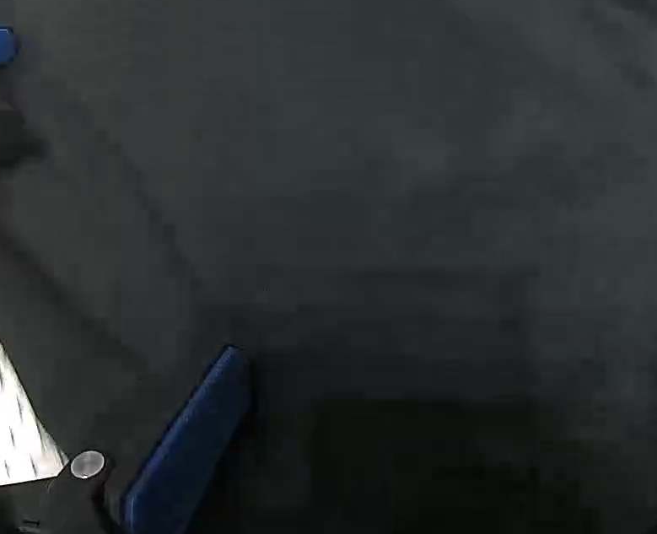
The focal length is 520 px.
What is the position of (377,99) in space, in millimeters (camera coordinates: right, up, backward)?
(12, 45, -137)

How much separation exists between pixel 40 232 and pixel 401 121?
0.110 m

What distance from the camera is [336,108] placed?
138 mm

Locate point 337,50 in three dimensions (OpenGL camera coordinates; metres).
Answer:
(0.001, 0.064, -0.146)

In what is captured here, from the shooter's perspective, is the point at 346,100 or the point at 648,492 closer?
the point at 648,492

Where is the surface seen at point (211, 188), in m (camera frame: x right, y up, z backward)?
(-0.031, 0.020, -0.134)

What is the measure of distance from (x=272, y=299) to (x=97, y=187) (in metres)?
0.066

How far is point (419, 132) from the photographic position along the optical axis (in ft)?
0.430

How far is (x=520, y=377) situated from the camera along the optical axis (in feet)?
0.343

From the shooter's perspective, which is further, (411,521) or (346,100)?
(346,100)

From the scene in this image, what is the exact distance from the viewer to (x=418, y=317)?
11.3 centimetres

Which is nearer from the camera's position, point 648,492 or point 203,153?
point 648,492

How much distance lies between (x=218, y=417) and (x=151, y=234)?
0.188 ft

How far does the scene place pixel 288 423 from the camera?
4.28 inches

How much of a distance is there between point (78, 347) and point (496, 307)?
10.4 centimetres

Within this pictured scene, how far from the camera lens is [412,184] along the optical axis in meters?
0.126

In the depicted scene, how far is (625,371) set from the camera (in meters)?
0.100

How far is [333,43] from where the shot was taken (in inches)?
5.81

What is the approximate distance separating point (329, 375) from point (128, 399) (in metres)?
0.049

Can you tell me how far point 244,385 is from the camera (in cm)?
10.6

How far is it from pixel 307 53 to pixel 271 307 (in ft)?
0.254
